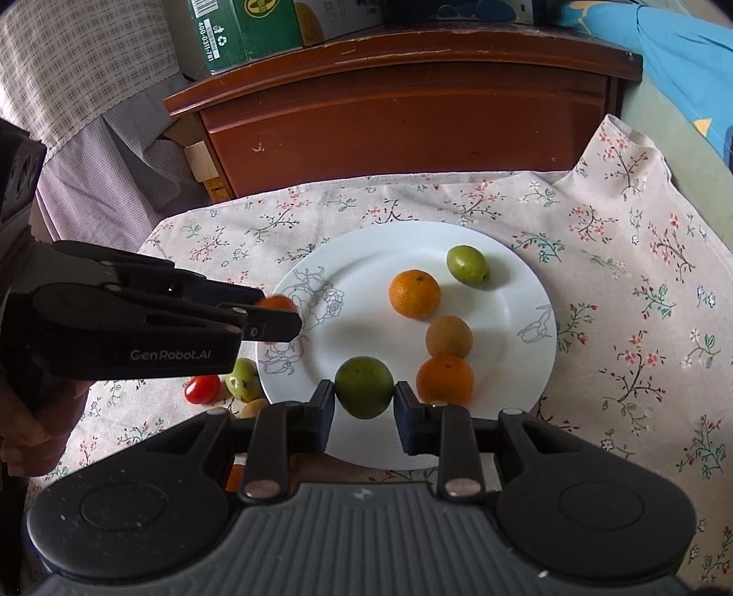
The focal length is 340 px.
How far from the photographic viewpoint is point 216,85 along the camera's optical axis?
26.8 cm

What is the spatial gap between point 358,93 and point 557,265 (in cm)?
23.7

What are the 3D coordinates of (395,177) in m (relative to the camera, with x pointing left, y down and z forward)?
(-0.035, -0.140, 0.347)

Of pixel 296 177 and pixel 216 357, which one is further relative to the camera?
pixel 296 177

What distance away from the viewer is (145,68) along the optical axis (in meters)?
0.401

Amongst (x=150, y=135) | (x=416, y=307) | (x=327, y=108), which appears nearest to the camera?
(x=416, y=307)

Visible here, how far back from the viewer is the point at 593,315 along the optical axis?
0.697 ft

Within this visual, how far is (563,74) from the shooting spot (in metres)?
0.217

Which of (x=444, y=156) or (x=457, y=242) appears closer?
(x=457, y=242)

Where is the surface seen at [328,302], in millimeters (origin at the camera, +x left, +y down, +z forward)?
(26, -4, 261)

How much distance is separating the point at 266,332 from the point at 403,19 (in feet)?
1.717

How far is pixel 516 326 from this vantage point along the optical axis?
21.2 centimetres

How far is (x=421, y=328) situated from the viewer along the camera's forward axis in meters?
0.231

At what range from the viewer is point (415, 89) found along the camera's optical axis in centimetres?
26.8

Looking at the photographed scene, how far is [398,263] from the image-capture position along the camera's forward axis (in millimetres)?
274

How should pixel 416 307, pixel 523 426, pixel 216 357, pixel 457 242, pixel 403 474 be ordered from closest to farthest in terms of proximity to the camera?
pixel 523 426 → pixel 216 357 → pixel 403 474 → pixel 416 307 → pixel 457 242

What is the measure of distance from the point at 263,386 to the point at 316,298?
0.275 ft

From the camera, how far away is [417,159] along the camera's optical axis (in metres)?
0.331

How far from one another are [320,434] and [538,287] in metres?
0.194

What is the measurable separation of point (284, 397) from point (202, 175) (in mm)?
482

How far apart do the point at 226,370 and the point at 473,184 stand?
30.6 cm

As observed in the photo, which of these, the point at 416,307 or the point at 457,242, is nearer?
the point at 416,307

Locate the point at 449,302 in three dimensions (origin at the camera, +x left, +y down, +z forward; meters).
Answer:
(-0.063, -0.004, 0.240)
